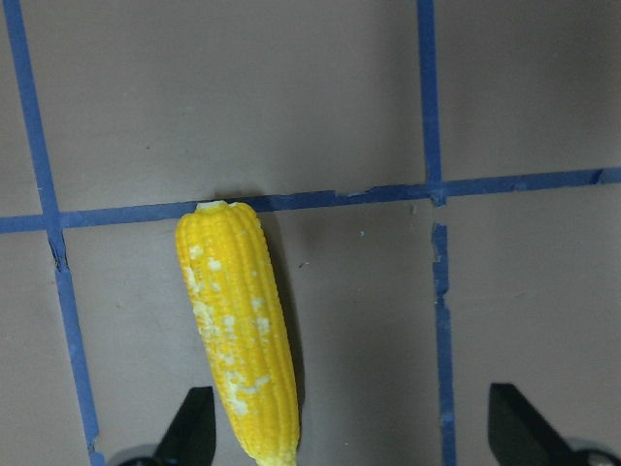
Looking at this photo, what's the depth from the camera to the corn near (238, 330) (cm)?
Depth: 24.5 centimetres.

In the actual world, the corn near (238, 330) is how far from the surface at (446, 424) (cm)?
The distance is about 16.8 centimetres.

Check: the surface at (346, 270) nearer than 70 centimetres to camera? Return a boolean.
true

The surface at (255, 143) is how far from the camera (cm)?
Around 27.5 centimetres.

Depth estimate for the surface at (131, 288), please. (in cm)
It's 28.9 centimetres away.

